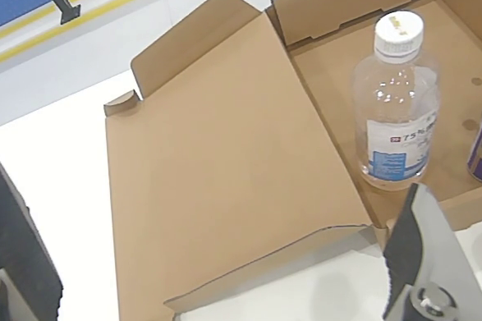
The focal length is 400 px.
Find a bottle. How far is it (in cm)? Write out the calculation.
Location: (396, 82)
Opposite edges: (354, 103), (439, 97)
Size in pixels = √((439 - 354)² + (103 - 97)²) = 85 px
True size ≈ 6.0 cm
Distance from the camera = focal length · true size / size in pixels = 400 · 6.0 / 85 = 28.2 cm
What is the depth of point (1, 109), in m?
2.122
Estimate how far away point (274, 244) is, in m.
0.350
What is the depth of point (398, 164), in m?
0.340
